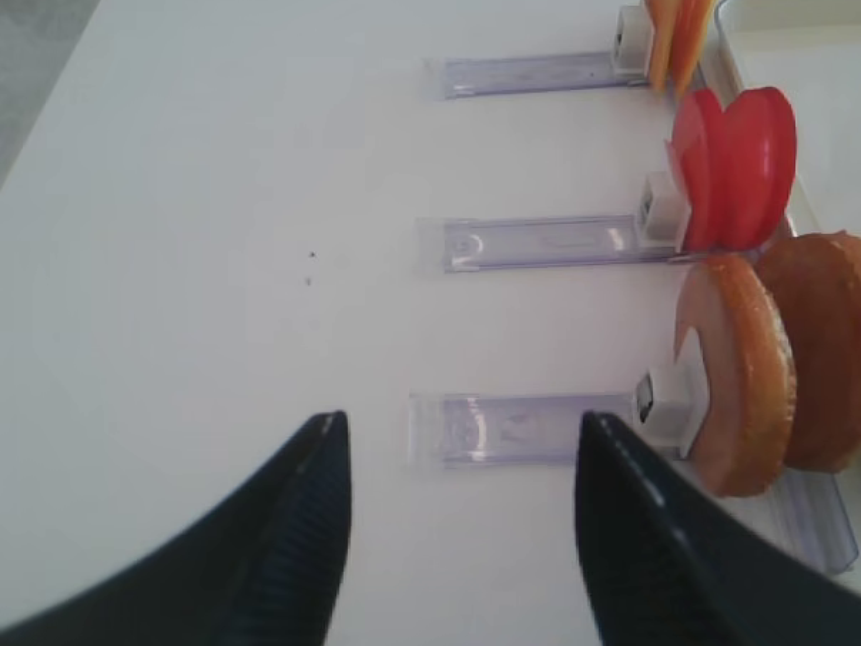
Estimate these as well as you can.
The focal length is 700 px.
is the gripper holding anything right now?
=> no, its fingers are open with nothing between them.
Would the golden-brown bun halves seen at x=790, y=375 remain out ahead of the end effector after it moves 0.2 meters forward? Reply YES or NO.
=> NO
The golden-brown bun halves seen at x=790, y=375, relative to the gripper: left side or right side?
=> right
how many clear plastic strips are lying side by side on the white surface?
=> three
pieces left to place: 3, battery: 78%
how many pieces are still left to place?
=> 3 pieces
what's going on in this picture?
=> a dark two-fingered gripper is over a white surface with clear plastic strips and pairs of orange, red and brown rounded pieces standing along the right side.
